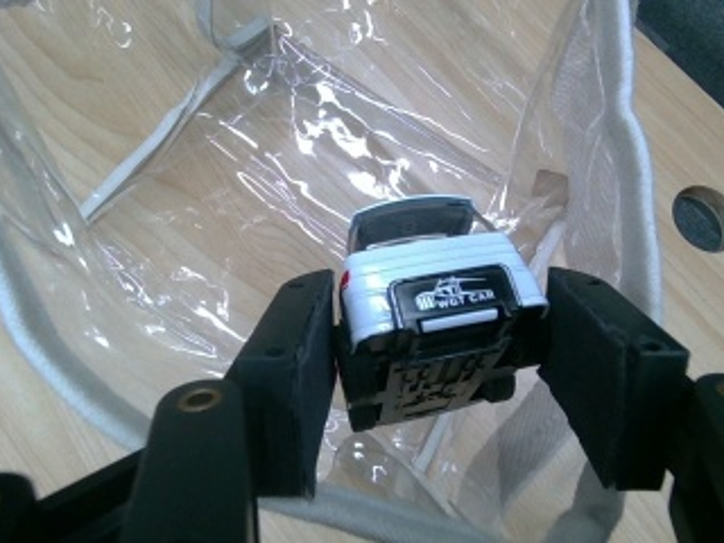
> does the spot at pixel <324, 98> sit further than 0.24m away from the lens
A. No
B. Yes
B.
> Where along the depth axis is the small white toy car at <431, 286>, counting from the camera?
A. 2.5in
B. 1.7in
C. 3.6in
C.
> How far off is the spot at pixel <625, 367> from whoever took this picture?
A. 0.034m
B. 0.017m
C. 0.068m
C.
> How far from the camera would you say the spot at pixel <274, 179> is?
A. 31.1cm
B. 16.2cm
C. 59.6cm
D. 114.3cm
A.
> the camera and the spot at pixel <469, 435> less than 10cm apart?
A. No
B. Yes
A.
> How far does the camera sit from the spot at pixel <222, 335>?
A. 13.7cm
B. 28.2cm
B.
